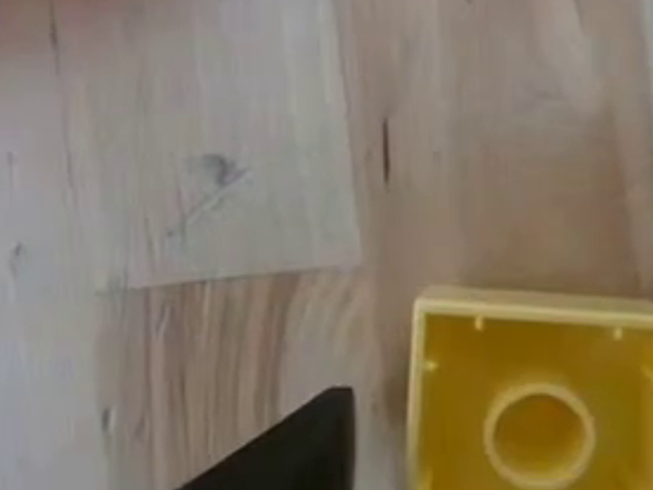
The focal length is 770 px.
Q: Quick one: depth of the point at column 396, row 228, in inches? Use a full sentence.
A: The depth of the point at column 396, row 228 is 4.4 in.
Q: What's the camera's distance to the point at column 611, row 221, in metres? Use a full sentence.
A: The camera is separated from the point at column 611, row 221 by 0.105 m.
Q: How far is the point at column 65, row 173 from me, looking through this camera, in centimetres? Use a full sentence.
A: Measured from the camera, the point at column 65, row 173 is 12.1 cm away.
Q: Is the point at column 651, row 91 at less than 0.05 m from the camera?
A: No
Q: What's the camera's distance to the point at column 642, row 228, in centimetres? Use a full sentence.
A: The point at column 642, row 228 sits 10.5 cm from the camera.
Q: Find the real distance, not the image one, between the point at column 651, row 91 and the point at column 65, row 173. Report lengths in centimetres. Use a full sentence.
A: Measured in 3D, the distance from the point at column 651, row 91 to the point at column 65, row 173 is 8.6 cm.
